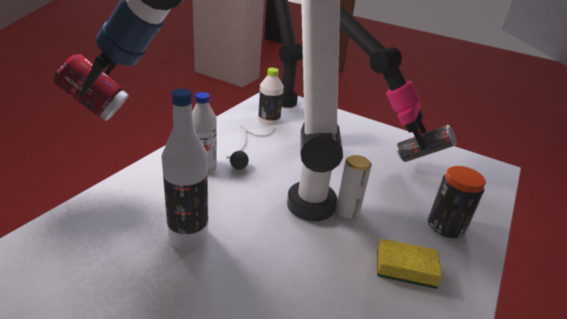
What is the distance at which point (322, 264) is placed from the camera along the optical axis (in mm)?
770

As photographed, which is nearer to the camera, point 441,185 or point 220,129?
point 441,185

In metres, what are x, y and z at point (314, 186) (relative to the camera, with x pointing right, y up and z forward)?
(0.063, -0.055, 0.843)

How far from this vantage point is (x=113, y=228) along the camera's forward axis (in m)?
0.800

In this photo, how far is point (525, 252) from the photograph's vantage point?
1.917m

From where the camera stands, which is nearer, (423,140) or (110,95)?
(110,95)

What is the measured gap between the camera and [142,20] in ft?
2.110

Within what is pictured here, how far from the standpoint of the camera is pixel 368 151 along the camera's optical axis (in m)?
1.133

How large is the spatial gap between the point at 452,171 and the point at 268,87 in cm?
54.5

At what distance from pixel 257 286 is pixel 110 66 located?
493mm

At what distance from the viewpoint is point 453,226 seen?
839 mm

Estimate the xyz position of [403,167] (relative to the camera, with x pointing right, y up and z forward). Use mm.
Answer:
(313, -22, 1077)

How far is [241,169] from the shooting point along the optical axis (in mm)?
993

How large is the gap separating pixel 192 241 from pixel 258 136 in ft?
1.480

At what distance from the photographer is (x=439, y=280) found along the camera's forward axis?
2.402 feet

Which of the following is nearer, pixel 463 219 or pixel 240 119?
pixel 463 219

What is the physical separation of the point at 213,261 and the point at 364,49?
602 mm

